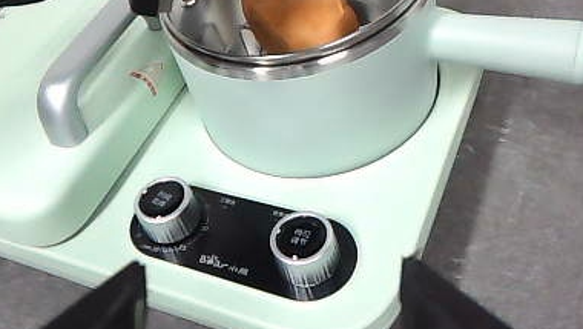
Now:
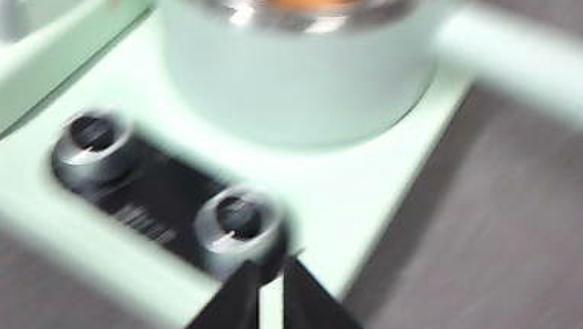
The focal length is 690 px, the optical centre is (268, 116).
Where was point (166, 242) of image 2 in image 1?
[242, 278]
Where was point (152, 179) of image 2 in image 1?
[217, 229]
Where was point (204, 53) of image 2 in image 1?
[236, 109]
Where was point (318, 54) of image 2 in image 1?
[331, 85]
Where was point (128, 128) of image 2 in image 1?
[187, 191]
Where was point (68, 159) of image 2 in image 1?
[144, 229]
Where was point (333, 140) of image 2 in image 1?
[367, 155]
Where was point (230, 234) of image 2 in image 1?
[293, 257]
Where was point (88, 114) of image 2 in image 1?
[152, 188]
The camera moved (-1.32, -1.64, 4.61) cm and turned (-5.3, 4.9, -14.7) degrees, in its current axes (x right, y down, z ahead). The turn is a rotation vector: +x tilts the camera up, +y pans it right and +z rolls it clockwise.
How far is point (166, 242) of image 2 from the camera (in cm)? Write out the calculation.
In image 1: (242, 278)
Lens distortion: small
Corrected for the turn = (242, 278) rotated by (5.3, -4.9, 14.7) degrees = (152, 194)
Parallax in y = 194 − 242 = -48 px
Pixels from centre = 194 − 116 = 78 px
Depth = (focal length × move down − pixels from centre × move ahead) ÷ parallax = (690 × (-1.64) − 78 × 4.61) ÷ (-48) = (-1131.6 − 359.58) ÷ (-48) = -1491.18 ÷ (-48) = 31.1 cm
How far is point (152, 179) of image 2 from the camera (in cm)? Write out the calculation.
In image 1: (217, 229)
Lens distortion: small
Corrected for the turn = (217, 229) rotated by (5.3, -4.9, 14.7) degrees = (139, 142)
Parallax in y = 142 − 179 = -37 px
Pixels from centre = 142 − 116 = 26 px
Depth = (focal length × move down − pixels from centre × move ahead) ÷ parallax = (690 × (-1.64) − 26 × 4.61) ÷ (-37) = (-1131.6 − 119.86) ÷ (-37) = -1251.46 ÷ (-37) = 33.8 cm
